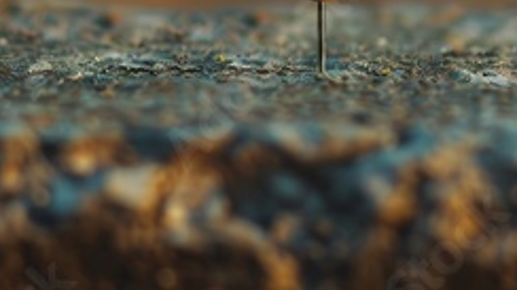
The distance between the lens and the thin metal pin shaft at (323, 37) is 34.7 centimeters.
